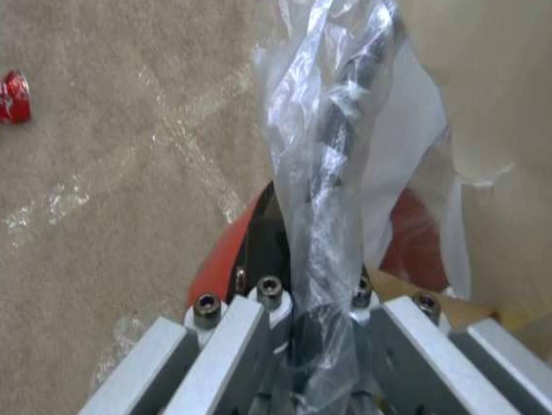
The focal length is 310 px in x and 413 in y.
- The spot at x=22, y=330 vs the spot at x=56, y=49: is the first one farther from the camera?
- No
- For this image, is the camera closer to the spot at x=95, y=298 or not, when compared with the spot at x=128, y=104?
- Yes
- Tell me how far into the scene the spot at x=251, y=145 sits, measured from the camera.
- 59.8cm
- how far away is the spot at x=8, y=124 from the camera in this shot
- 45.6cm
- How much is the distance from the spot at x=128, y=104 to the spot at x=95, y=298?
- 25.8cm
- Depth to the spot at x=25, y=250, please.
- 40.4cm
